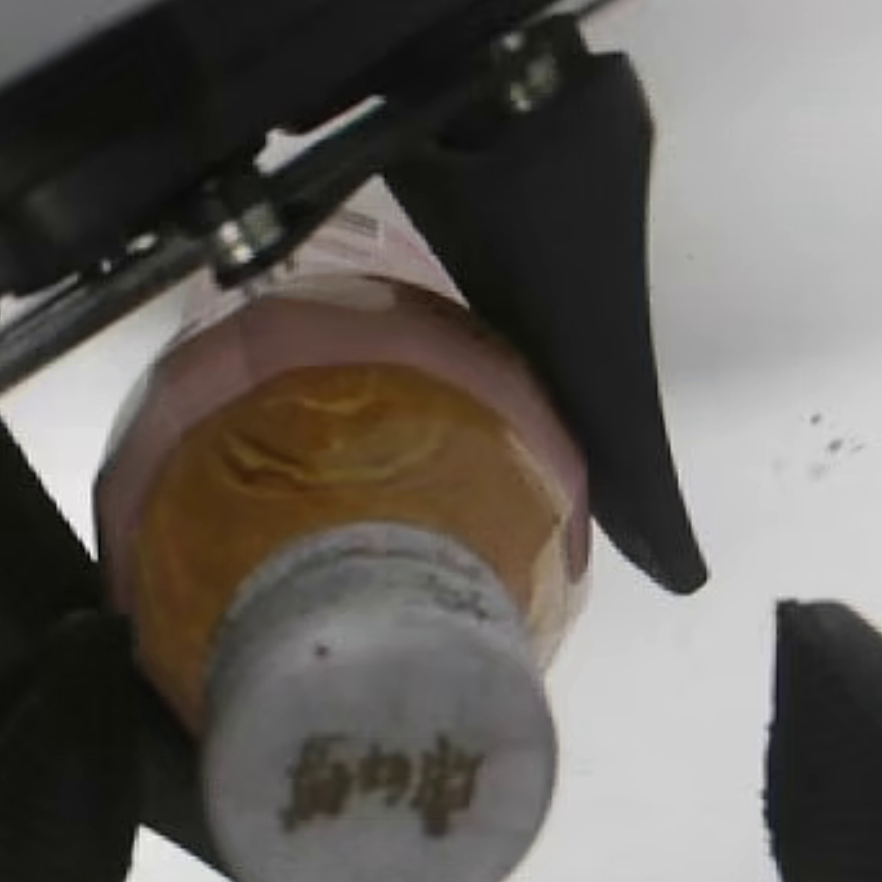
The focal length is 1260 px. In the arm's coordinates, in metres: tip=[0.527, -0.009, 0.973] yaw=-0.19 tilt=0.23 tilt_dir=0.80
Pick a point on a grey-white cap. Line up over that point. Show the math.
Grey-white cap: pixel (380, 759)
Where the gripper would land: (463, 707)
Offset right in the image ≈ -0.010 m
Offset up in the image ≈ 0.006 m (measured in the arm's xy plane; from this camera angle, the point appears below the landing spot)
Image right, in the arm's axes = (cos(yaw), sin(yaw)) = (cos(-0.19), sin(-0.19)) = (0.982, -0.189)
Image up, in the arm's axes = (-sin(yaw), cos(yaw)) = (0.189, 0.982)
Move = offset right × image right + offset up × image up = -0.010 × (0.982, -0.189) + 0.006 × (0.189, 0.982) = (-0.009, 0.008) m
Goal = tip + move = (0.527, -0.009) + (-0.009, 0.008) = (0.518, -0.001) m
Distance to move = √((-0.009)² + 0.008²) = 0.012 m
Lined up before moving (within 0.02 m)? 0.012 < 0.02, so yes
